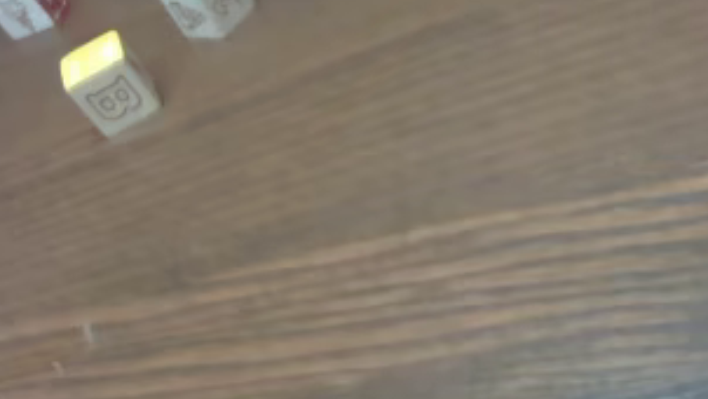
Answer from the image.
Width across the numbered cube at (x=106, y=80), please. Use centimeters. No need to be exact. 3 centimeters wide.
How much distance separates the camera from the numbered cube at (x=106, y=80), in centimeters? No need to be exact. Its depth is about 33 centimeters.
